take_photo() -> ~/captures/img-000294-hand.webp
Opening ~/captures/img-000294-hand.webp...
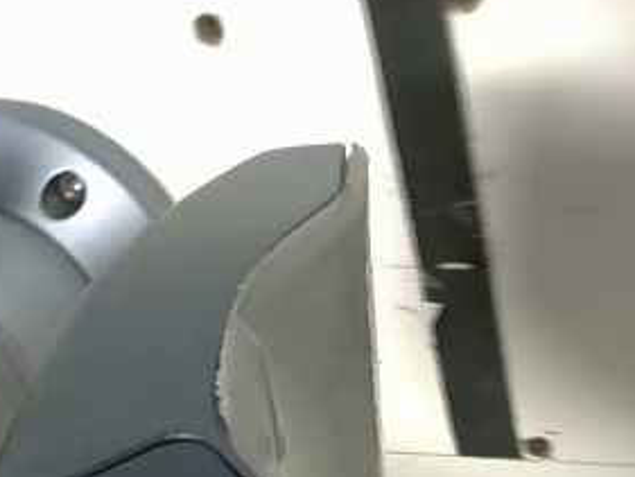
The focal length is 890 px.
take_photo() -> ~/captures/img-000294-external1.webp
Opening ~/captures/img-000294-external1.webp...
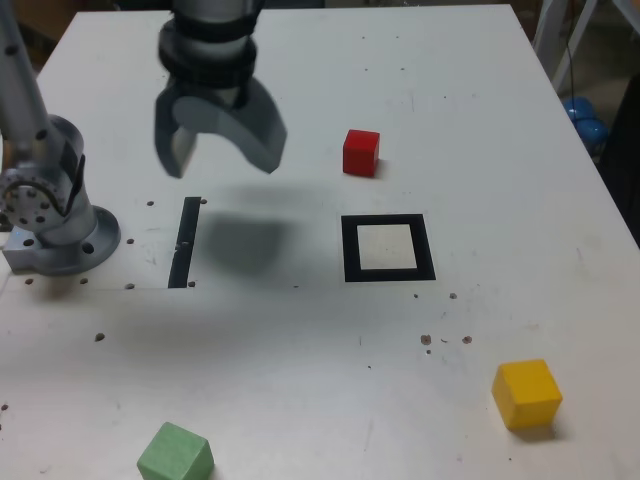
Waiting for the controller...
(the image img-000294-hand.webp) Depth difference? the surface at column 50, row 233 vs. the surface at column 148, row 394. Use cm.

16.4

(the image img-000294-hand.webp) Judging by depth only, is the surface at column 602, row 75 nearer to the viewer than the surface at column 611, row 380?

Yes

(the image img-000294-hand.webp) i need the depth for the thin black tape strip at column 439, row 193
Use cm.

22.5

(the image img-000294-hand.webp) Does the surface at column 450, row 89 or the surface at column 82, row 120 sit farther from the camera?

surface at column 82, row 120

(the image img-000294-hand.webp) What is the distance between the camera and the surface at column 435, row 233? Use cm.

23.2

